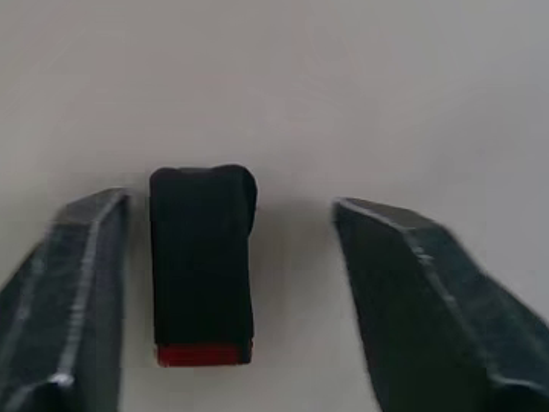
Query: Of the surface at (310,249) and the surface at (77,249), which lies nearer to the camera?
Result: surface at (77,249)
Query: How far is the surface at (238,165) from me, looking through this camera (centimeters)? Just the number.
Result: 10.0
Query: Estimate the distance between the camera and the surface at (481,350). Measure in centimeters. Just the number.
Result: 6.8
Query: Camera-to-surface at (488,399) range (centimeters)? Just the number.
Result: 6.7
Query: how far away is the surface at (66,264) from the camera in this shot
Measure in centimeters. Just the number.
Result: 6.9
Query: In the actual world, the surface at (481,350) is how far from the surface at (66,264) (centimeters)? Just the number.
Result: 4.6
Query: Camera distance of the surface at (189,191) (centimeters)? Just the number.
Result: 9.5
